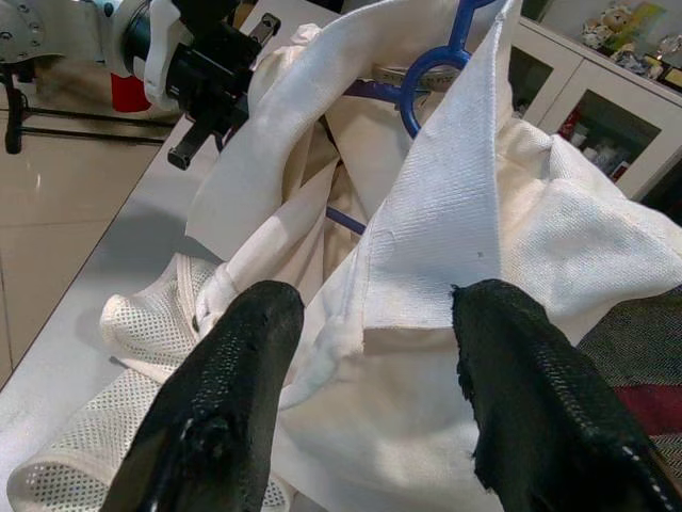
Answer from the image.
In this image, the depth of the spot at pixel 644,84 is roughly 108 centimeters.
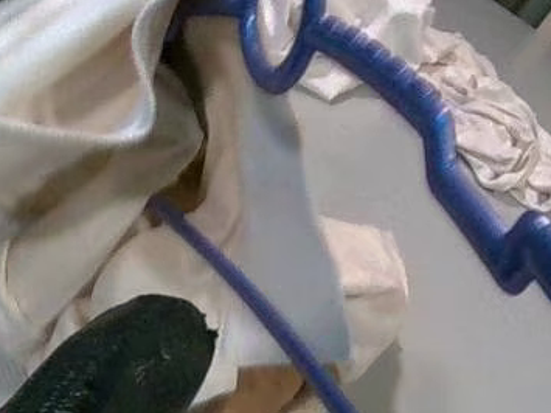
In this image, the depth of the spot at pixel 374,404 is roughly 36 centimeters.
